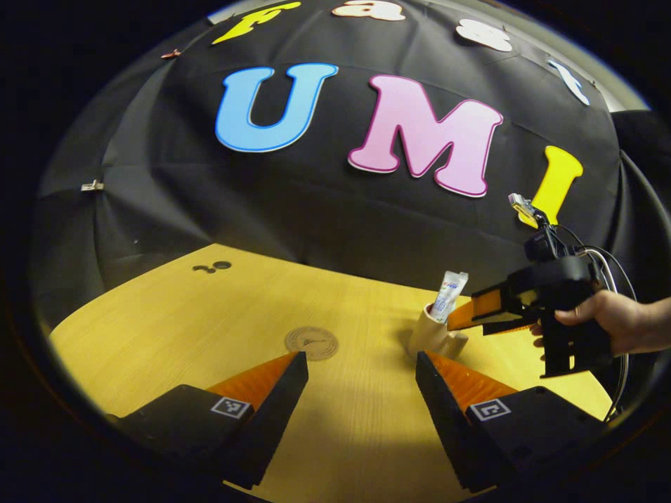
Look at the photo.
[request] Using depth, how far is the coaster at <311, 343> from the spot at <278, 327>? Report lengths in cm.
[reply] Around 6.9 cm.
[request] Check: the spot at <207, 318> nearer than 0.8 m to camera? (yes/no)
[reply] Yes
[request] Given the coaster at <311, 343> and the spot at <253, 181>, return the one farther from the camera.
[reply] The more distant is the spot at <253, 181>.
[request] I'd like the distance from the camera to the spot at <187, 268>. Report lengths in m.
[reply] Somewhere near 0.492 m.
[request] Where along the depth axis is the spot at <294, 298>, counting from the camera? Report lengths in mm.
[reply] 470 mm.
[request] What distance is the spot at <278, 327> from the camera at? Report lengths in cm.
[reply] Maybe 36.7 cm.
